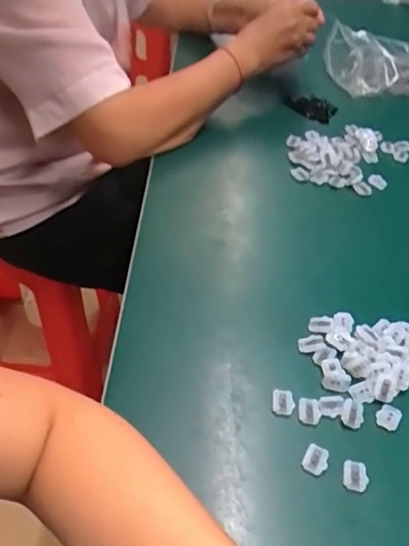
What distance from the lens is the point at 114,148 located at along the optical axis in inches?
24.85

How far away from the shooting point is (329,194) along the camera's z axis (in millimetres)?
626

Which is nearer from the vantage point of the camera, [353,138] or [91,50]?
[91,50]

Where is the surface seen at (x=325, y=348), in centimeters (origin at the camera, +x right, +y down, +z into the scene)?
(10.3, 6.6, 45.4)

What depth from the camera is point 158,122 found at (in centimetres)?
62.2

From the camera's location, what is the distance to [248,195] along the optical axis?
2.000 feet

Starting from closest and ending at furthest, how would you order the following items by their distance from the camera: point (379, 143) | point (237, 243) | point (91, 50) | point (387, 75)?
1. point (237, 243)
2. point (91, 50)
3. point (379, 143)
4. point (387, 75)

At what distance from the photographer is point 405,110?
2.534ft

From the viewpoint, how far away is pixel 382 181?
64.7 centimetres

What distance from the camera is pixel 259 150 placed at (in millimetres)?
683

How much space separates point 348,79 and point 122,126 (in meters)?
0.394

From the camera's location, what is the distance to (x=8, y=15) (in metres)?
0.583

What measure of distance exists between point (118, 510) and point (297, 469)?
0.157m

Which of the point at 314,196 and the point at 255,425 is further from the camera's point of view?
the point at 314,196

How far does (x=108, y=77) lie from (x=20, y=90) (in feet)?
0.368

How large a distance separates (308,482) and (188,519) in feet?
0.448

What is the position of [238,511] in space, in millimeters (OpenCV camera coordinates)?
(23, 166, 355)

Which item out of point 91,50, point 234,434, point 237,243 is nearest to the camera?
point 234,434

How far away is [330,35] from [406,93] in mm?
152

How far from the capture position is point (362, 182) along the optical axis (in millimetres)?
637

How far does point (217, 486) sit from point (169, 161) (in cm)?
39.8

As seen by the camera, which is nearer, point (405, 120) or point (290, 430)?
point (290, 430)

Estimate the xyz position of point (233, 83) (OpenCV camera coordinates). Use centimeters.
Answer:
(3.5, -23.2, 68.4)
